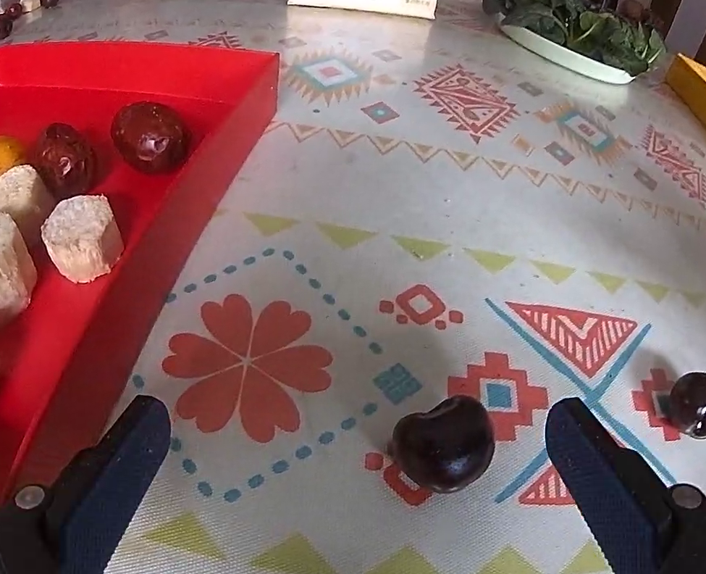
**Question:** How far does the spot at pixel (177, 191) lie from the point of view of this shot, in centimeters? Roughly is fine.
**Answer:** I'd estimate 13 cm.

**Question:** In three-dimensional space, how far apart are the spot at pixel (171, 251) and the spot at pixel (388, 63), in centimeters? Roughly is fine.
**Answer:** Just about 22 cm.

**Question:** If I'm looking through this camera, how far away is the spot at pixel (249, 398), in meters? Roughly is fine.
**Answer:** Roughly 0.13 m from the viewpoint.

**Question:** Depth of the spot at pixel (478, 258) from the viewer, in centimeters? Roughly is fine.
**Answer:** The spot at pixel (478, 258) sits about 18 cm away.

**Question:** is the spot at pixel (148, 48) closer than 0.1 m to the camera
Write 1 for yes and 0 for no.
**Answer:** 0

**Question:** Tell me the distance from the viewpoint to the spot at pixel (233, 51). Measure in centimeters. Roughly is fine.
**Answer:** Estimated at 20 cm.

